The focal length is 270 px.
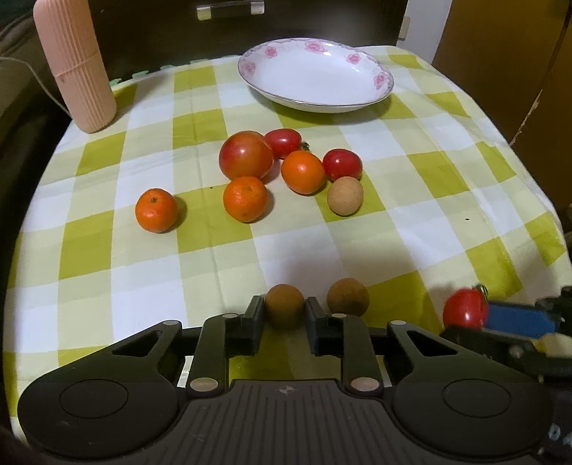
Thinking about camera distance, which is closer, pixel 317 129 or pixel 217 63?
pixel 317 129

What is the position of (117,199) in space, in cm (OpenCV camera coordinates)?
(-14.7, -3.0, 20.4)

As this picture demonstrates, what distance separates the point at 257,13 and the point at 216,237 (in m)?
0.314

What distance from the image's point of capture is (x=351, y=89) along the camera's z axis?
295 millimetres

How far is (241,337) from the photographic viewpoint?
0.335 feet

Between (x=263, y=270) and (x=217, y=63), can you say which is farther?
(x=217, y=63)

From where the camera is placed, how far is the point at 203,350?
0.077 meters

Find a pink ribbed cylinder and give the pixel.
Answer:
[73, 63]

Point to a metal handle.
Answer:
[230,8]

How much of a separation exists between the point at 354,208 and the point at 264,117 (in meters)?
0.144

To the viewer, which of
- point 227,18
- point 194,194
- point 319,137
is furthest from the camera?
point 227,18

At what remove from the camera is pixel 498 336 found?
0.091 meters

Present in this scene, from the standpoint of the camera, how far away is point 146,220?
0.176 meters

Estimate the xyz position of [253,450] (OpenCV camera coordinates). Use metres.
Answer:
(-0.006, 0.041, 0.039)

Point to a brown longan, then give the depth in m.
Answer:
(283, 304), 0.146 m

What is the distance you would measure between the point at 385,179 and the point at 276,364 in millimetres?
180

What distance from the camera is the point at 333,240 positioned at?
0.199 meters

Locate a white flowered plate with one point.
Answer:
(378, 92)

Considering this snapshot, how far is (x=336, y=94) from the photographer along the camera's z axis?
0.287m

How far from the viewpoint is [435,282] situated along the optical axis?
0.604 feet

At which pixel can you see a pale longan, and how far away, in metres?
(345, 195), 0.196 metres

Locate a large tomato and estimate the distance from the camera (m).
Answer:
[246,155], 0.193 m

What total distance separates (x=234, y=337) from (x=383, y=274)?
125 millimetres
